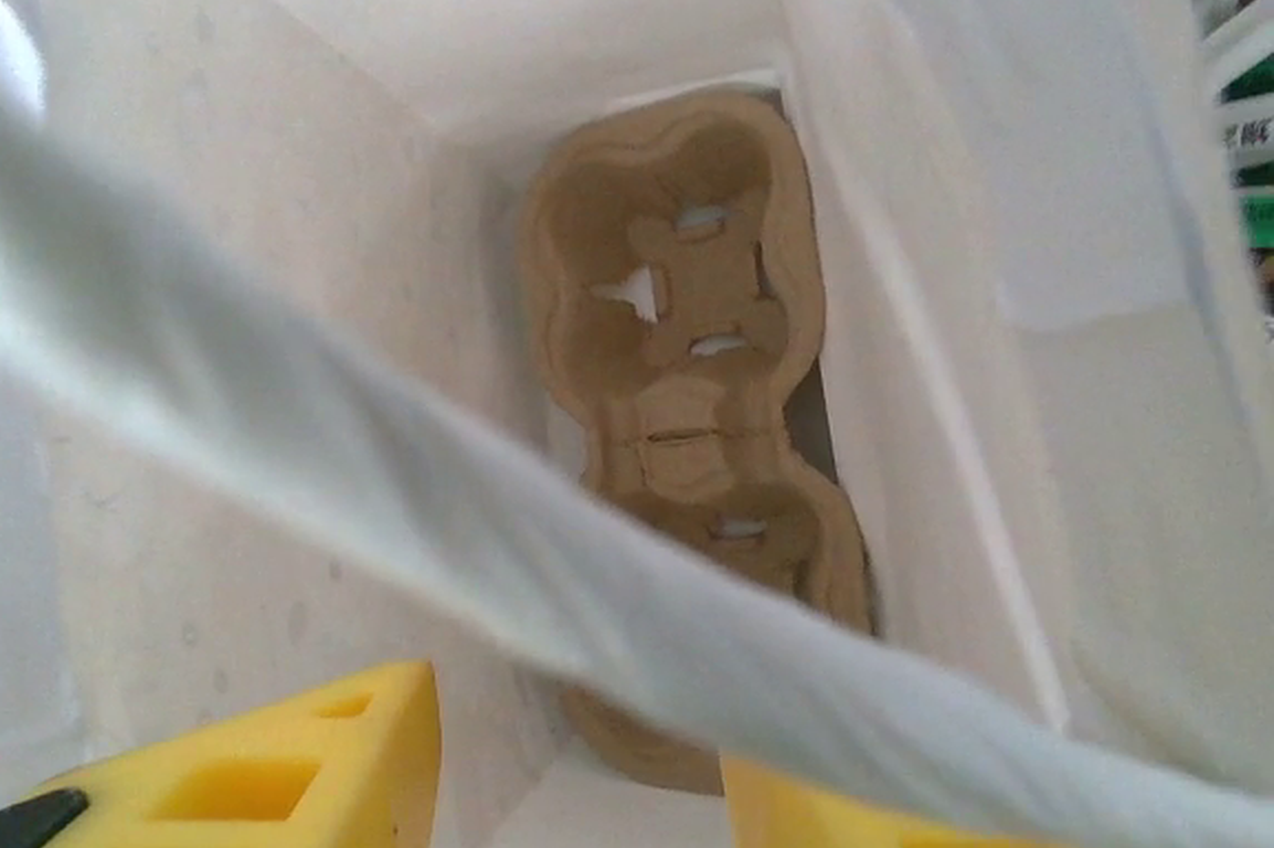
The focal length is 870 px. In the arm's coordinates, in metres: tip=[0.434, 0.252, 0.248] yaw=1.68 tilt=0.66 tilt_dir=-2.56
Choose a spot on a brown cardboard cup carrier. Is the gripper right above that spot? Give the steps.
Brown cardboard cup carrier: pixel (689, 416)
Going straight down, the gripper lands at: (775, 557)
Gap right in the picture: about -0.023 m
Gap up in the picture: about 0.045 m
Picture right, in the arm's axes = (cos(yaw), sin(yaw)) = (cos(1.68), sin(1.68)) = (-0.109, 0.994)
Picture up, in the arm's axes = (-sin(yaw), cos(yaw)) = (-0.994, -0.109)
Move = gap right * picture right + gap up * picture up = -0.023 * (-0.109, 0.994) + 0.045 * (-0.994, -0.109) = (-0.042, -0.028) m
New position = tip + move = (0.434, 0.252) + (-0.042, -0.028) = (0.392, 0.224) m
Distance to move = sqrt((-0.042)^2 + (-0.028)^2) = 0.050 m
Lined up (within 0.02 m)? 0.050 >= 0.02, so no
